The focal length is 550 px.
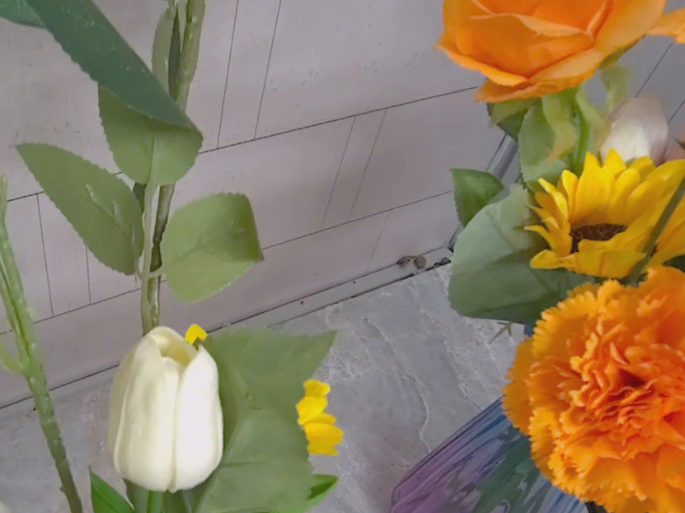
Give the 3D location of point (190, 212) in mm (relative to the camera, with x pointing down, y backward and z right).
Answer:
(-14, -183, -51)

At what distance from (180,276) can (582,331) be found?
0.136 metres

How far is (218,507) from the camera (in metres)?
0.179

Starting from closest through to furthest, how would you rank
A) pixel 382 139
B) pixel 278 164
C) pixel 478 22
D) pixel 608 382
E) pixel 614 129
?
pixel 608 382, pixel 478 22, pixel 614 129, pixel 278 164, pixel 382 139

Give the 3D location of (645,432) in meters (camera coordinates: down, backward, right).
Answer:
(0.054, -0.207, 0.089)

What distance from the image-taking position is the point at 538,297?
0.312 metres

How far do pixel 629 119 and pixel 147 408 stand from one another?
0.905 ft

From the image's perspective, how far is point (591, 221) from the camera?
31.5 centimetres

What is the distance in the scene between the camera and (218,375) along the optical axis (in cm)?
15.2

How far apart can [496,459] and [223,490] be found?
257 millimetres

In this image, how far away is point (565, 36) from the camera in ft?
0.829

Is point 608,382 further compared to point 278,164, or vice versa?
point 278,164

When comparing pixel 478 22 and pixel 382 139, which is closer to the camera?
pixel 478 22

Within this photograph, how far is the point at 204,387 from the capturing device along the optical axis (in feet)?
0.476

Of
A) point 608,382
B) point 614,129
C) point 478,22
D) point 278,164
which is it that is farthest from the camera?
point 278,164

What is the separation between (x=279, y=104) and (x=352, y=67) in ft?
0.228

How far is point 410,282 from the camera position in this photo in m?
0.711

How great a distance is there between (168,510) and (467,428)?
282mm

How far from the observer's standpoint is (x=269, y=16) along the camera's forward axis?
43.3cm

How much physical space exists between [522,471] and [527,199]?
0.167 metres

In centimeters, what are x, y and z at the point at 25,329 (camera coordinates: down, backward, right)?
(2.1, -15.9, -10.2)

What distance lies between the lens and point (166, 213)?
0.186 m
